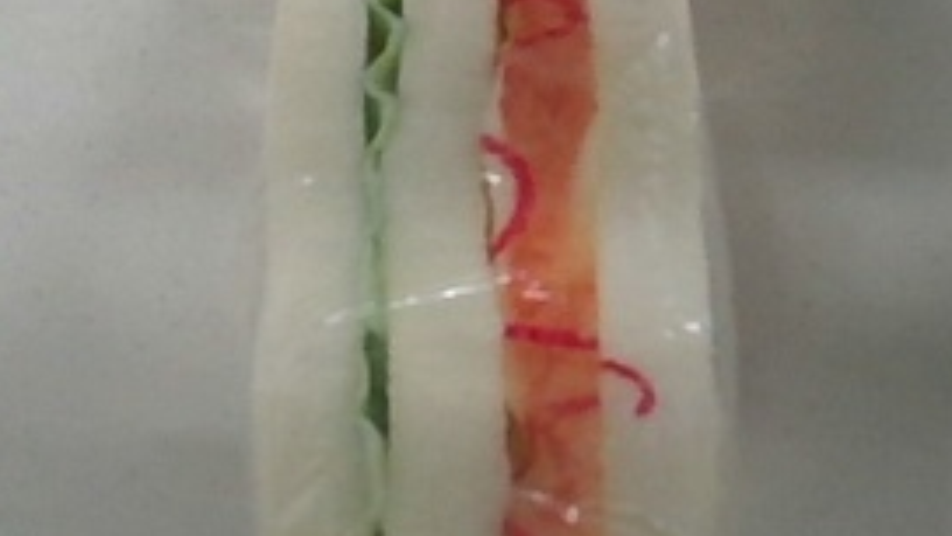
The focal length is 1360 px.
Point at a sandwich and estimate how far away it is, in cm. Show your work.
Pixel: (498, 394)
Edge pixels: (250, 394), (726, 394)
Size in the image = 726 - 250 = 476 px
Real size: about 4.9 cm
Depth = focal length * real size / size in the image = 1360 * 4.9 / 476 = 14.0 cm
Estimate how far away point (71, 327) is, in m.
0.215
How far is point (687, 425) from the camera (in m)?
0.138
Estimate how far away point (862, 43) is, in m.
0.193
